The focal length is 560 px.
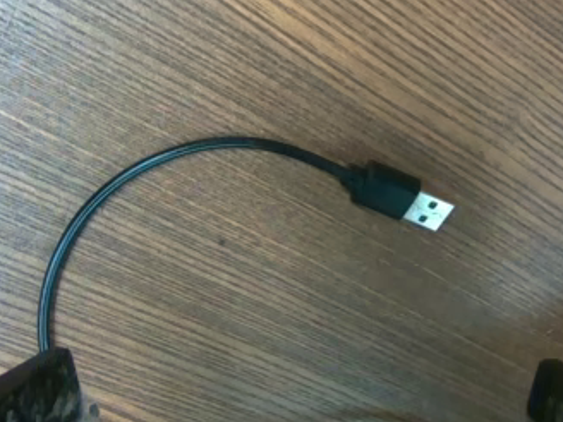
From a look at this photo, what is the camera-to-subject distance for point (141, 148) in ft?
0.532

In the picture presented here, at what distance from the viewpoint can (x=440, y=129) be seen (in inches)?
6.86

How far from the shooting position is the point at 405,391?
0.651ft

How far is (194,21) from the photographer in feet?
0.508

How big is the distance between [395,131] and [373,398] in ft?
0.309

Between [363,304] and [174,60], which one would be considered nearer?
[174,60]

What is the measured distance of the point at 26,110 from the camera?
155mm

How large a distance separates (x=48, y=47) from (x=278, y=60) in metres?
0.063

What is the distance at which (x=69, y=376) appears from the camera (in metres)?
0.097

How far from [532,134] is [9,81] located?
0.522 feet

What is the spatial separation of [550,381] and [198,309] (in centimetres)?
11.3

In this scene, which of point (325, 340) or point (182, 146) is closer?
point (182, 146)

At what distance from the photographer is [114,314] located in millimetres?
174

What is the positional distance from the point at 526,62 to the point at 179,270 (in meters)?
0.128

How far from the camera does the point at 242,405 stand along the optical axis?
19.0 cm

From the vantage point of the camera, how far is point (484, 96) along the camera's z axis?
0.173m

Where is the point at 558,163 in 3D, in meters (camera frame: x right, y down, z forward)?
(0.094, -0.016, 0.184)

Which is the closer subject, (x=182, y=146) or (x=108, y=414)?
(x=182, y=146)

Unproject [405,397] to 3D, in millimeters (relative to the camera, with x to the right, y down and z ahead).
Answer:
(45, 66, 199)

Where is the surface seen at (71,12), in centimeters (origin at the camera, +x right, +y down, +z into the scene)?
(-5.6, -5.3, 15.0)

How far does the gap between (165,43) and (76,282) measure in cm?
7.5
